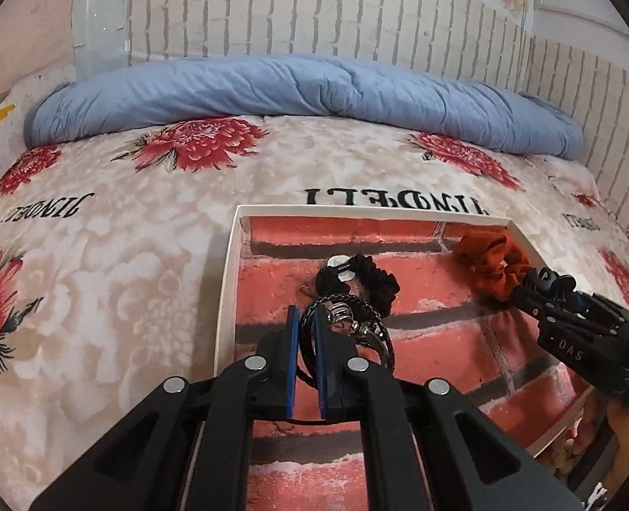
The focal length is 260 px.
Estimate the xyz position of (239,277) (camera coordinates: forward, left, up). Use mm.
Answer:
(199, 58, -17)

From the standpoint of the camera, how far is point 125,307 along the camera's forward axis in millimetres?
161

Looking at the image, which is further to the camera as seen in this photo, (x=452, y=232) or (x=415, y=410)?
(x=452, y=232)

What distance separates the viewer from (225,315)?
14.7 centimetres

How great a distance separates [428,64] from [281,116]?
0.772 m

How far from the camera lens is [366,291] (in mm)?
199

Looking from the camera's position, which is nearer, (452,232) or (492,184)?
(452,232)

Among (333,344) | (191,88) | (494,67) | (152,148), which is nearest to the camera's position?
(333,344)

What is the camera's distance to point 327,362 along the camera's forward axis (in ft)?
0.256

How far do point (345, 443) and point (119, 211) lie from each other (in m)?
0.320

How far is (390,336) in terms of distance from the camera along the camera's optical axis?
0.577 ft

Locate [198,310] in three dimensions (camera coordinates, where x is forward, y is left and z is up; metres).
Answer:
(0.169, 0.082, -0.039)

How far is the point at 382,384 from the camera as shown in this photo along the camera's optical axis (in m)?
0.066

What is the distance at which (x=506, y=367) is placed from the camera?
0.517 feet

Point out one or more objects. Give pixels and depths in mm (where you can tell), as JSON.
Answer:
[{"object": "braided bracelet", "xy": [348, 318]}, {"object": "tray", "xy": [228, 276], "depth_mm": 165}]

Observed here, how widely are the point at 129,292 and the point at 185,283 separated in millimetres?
52

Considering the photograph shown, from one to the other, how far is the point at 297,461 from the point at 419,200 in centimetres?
31.2

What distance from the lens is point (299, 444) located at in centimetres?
11.7
